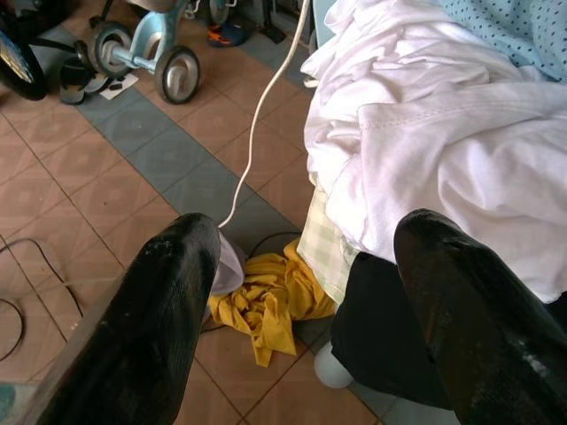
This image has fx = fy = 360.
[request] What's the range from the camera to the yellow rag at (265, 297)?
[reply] 77.4 centimetres.
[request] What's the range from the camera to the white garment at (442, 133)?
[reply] 16.8 centimetres.
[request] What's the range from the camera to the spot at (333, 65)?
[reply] 29.8 centimetres.
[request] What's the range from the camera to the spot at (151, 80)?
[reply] 115.2 centimetres.
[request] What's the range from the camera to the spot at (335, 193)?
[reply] 19.7 centimetres.
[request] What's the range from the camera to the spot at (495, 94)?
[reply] 17.6 centimetres.
